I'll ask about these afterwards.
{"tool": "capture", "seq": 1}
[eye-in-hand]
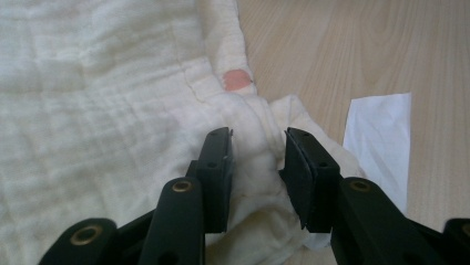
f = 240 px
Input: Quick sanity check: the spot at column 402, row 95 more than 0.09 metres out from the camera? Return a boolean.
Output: True
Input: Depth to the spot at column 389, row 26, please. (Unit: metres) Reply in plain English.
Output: Estimated at 0.176 metres.
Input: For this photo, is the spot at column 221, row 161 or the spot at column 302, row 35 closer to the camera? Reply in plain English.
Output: Closer: the spot at column 221, row 161
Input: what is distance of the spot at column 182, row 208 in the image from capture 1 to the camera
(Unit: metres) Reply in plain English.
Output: Somewhere near 0.060 metres.
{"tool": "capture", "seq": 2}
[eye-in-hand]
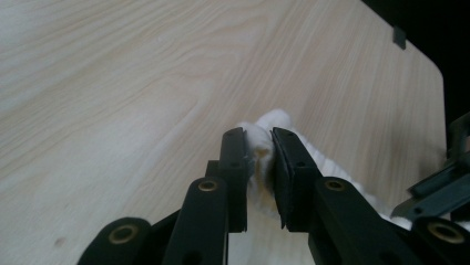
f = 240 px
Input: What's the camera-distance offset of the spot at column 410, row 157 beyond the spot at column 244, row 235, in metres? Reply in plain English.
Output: Close to 0.096 metres.
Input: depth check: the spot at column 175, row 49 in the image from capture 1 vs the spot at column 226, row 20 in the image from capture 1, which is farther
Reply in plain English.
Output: Probably the spot at column 226, row 20 in the image from capture 1.
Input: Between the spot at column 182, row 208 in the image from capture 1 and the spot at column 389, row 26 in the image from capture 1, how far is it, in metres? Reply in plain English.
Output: 0.198 metres or so.
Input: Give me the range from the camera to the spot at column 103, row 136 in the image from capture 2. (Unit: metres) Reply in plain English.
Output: It's 0.124 metres away.
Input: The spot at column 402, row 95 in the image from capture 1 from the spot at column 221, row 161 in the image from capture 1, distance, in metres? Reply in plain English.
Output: Roughly 0.132 metres.
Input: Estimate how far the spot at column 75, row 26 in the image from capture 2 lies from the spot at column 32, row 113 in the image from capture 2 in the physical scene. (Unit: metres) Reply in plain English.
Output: Close to 0.063 metres.
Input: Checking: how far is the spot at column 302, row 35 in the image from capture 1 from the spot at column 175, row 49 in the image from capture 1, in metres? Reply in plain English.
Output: 0.090 metres or so.
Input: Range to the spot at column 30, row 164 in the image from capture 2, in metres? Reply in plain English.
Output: Maybe 0.106 metres.
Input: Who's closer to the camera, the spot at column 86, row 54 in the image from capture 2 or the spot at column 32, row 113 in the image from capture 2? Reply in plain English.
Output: Pretty sure it's the spot at column 32, row 113 in the image from capture 2.
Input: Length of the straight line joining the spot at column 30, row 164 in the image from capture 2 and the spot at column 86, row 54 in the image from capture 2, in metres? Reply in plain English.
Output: My estimate is 0.068 metres.
